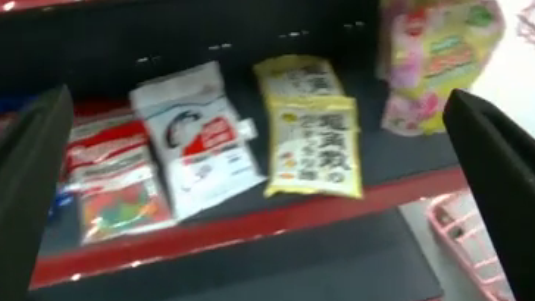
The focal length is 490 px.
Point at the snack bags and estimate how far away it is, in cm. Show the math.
Position in the image: (190, 132)
Edges: (154, 155), (238, 125)
Size in pixels = √((238 − 154)² + (155 − 125)²) = 89 px
True size ≈ 12.9 cm
Depth = focal length × true size / size in pixels = 490 × 12.9 / 89 = 71.0 cm
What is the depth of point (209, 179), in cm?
67.0
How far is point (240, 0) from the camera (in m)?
0.762
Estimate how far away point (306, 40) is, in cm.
84.3
